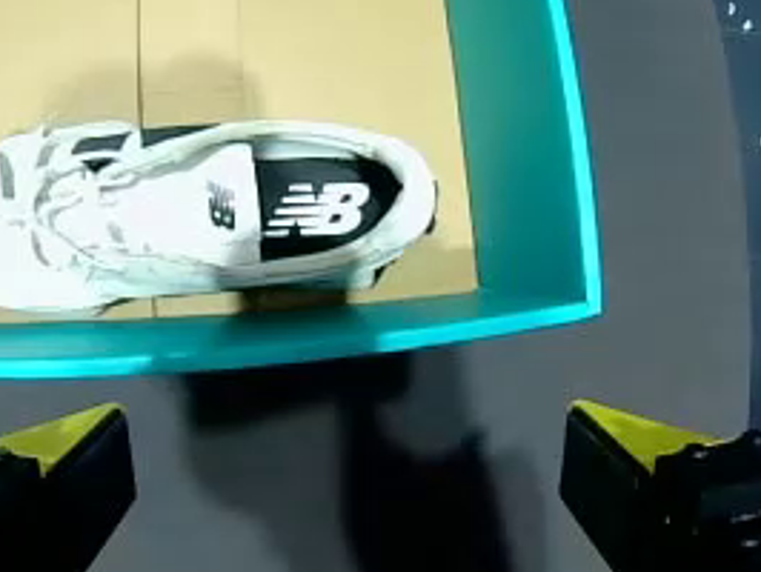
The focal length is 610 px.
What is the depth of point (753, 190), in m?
1.238
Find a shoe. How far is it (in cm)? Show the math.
Pixel: (78, 218)
Opposite edges: (174, 131), (177, 297)
Span in pixels = √((177 − 174)² + (297 − 131)²) = 166 px
True span ≈ 7.9 cm
Distance = focal length × true span ÷ span in pixels = 610 × 7.9 ÷ 166 = 29.0 cm
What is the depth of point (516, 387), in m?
0.403
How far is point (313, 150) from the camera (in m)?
0.323
